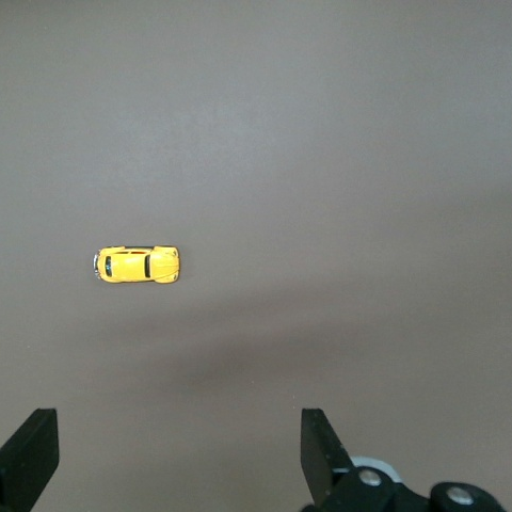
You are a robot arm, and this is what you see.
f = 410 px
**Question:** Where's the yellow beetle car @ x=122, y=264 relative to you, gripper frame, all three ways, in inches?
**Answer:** 3.8 inches to the left, 1.1 inches up and 14.1 inches forward, relative to the hand.

